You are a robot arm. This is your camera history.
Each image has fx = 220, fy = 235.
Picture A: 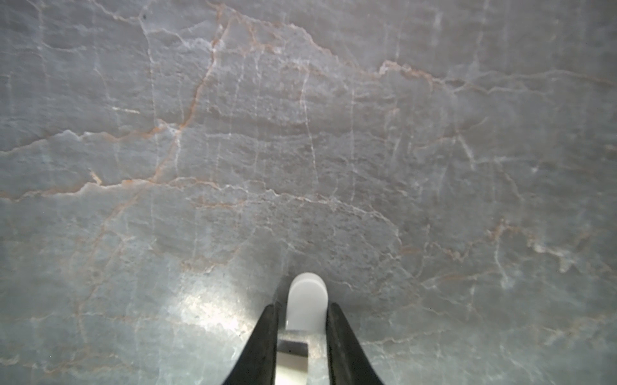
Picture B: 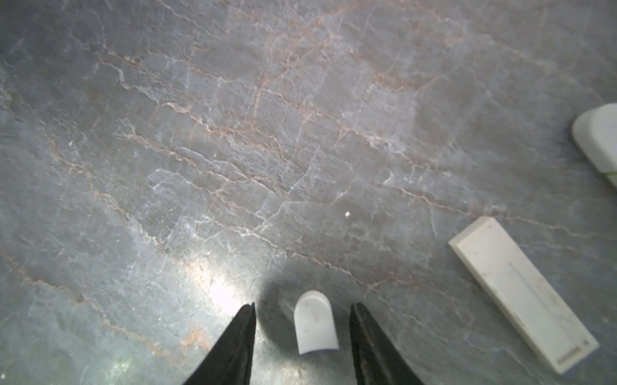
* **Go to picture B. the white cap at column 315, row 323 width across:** 0.7 inches
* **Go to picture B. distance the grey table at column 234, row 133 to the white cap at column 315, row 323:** 3.6 inches
